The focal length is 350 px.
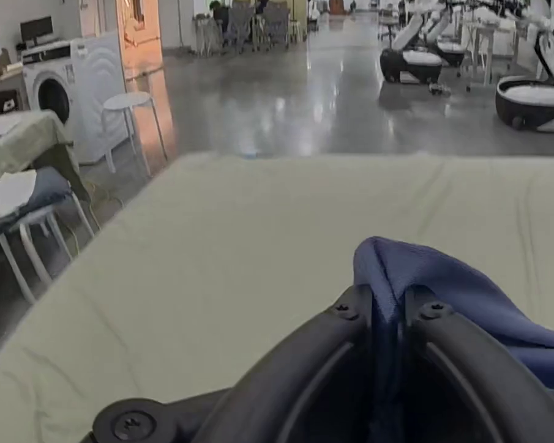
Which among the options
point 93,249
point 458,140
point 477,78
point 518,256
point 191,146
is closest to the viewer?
point 518,256

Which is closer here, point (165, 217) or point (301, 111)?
point (165, 217)

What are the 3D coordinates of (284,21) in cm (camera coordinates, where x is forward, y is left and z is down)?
(599.9, 4.2, -379.1)

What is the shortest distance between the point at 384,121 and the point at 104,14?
23.756ft

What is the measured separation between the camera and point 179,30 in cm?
653.9

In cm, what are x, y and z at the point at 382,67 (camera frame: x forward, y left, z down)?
(354.4, -115.9, -174.8)

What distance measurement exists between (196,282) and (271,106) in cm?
292.1

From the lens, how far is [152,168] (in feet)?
7.46

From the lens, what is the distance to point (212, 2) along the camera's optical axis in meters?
6.15

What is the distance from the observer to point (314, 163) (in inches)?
40.71

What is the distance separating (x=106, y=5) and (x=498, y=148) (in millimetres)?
8214

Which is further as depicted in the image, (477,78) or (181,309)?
(477,78)

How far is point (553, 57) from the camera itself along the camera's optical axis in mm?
1815

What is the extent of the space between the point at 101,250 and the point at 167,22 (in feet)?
24.11

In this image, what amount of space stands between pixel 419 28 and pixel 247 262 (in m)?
3.71

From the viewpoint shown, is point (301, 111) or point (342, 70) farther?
point (342, 70)

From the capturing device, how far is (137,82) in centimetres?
496.7

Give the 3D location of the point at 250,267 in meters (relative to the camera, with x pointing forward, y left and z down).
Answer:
(0.691, 0.055, 0.091)

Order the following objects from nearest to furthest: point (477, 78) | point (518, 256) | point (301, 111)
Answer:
1. point (518, 256)
2. point (301, 111)
3. point (477, 78)

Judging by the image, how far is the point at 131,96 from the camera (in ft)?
6.81

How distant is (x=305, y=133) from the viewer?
2626 millimetres

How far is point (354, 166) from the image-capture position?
3.245 feet

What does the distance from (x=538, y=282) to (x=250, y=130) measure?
256.3 centimetres
